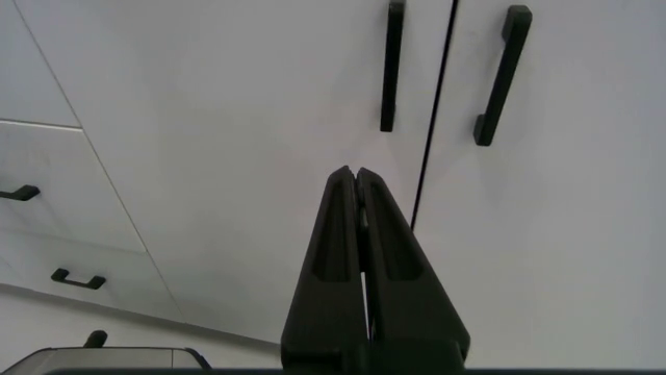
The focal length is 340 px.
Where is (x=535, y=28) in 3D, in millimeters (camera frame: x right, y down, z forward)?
(136, -107, 224)

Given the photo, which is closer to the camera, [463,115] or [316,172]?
[463,115]

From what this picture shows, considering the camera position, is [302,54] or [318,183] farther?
[318,183]

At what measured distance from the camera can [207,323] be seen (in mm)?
648

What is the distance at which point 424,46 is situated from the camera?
0.252 meters

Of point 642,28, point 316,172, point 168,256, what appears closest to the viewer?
point 642,28

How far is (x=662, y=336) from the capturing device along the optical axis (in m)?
0.402

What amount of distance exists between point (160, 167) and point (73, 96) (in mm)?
111

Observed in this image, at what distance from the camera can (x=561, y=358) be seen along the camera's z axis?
0.471 m

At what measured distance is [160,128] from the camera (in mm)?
357

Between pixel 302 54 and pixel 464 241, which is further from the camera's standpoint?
pixel 464 241

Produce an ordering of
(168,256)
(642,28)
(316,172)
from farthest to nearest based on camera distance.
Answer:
(168,256)
(316,172)
(642,28)

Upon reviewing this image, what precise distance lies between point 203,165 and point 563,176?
1.170 feet

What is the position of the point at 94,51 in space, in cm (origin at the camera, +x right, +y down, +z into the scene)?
(-22.2, -12.8, 31.3)

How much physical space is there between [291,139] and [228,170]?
0.092 m

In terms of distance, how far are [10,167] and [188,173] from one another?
280 millimetres

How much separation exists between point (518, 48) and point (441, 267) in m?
0.261

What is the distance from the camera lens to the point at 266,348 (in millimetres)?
716

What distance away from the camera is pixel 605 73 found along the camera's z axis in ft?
0.765

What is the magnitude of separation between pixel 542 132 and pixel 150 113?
1.200 ft

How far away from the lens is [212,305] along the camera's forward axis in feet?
1.957

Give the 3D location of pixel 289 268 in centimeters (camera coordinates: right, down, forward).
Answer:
(-5.9, 11.3, 47.8)

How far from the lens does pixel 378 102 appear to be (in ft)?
0.957
